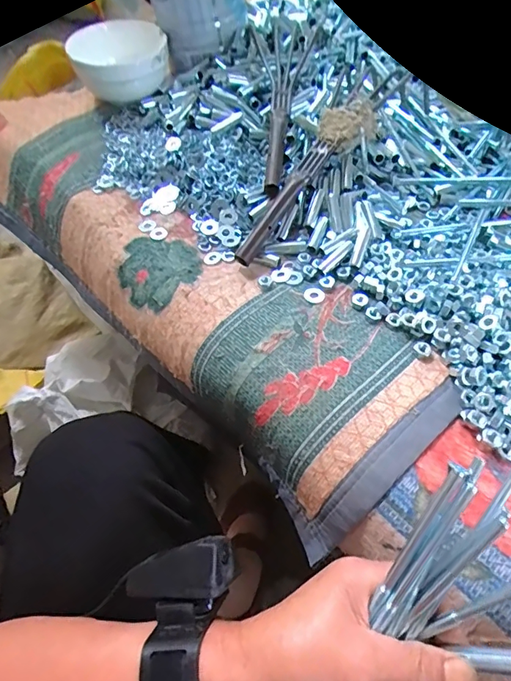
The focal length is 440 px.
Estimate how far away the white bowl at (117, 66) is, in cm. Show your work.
Edges: (65, 51), (169, 51)
Physical size ≈ 14.6 cm
Size in pixels = 169 - 65 = 104 px
Depth = focal length * physical size / size in pixels = 440 * 14.6 / 104 = 61.8 cm
